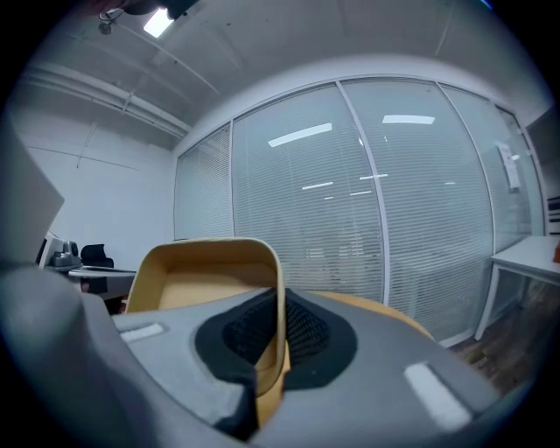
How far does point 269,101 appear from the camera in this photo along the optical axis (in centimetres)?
106.3

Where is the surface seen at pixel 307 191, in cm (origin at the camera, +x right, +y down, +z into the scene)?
(18.5, -21.5, 89.7)

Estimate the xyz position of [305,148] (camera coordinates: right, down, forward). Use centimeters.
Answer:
(18.7, -55.7, 91.5)

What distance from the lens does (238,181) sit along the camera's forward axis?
3.721ft

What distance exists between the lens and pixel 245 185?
3.617ft

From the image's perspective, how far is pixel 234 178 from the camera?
1.15m

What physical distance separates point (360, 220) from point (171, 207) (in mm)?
2238

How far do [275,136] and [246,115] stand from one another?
53.6cm

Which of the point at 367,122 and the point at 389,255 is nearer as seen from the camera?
the point at 389,255

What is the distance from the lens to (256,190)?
105.7 cm

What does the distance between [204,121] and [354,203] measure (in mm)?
2171

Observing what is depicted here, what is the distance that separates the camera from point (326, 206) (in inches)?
33.15

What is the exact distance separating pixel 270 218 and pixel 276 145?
609 millimetres

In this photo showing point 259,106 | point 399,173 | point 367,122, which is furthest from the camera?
point 259,106

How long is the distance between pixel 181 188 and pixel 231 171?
3.054ft

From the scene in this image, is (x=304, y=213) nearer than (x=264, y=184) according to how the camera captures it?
Yes

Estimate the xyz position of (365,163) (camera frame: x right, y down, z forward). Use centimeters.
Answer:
(56.2, -39.3, 75.2)

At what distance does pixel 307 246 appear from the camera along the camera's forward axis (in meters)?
0.88

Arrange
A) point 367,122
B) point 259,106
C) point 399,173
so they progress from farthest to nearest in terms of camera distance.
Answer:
point 259,106 > point 367,122 > point 399,173

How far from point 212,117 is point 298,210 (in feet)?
5.84

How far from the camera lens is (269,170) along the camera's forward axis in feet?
3.35

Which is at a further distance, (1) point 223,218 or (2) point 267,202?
(1) point 223,218

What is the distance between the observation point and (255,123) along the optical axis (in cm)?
111.6
